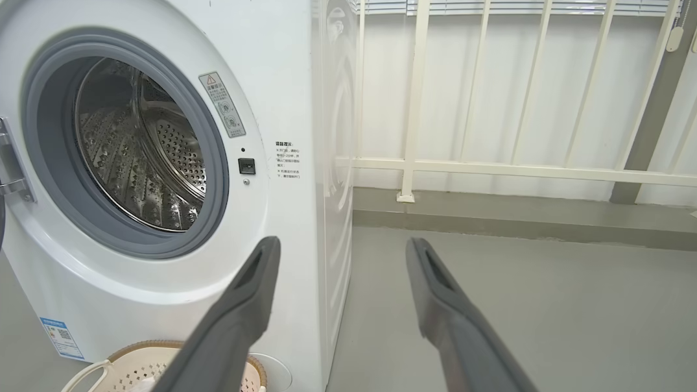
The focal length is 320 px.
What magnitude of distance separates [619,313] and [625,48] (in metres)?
0.870

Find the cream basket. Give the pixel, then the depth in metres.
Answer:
(113, 370), 0.495 metres

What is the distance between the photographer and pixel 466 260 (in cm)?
106.2

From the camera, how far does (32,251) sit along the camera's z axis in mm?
503

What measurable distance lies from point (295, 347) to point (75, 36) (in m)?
0.532

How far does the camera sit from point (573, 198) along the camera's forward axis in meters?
1.338

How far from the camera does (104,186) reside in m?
0.554

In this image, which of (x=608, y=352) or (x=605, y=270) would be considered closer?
(x=608, y=352)

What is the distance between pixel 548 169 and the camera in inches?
46.55

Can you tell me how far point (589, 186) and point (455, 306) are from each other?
5.101ft

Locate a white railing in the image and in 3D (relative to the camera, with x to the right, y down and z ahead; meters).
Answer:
[534,171], at (0.678, -0.089, 1.191)

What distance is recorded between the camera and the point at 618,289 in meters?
0.918

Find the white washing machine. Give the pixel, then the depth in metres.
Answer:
[281, 45], 0.337 metres

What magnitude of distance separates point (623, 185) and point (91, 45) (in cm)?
170.7

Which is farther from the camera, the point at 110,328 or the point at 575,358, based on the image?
the point at 575,358

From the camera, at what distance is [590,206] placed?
1307 millimetres

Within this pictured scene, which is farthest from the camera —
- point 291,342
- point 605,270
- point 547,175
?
point 547,175

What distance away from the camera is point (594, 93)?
1.143 meters

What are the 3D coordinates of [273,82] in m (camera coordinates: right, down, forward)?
(-0.085, -0.128, 0.353)

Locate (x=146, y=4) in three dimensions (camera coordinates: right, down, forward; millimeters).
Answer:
(-233, -222, 344)
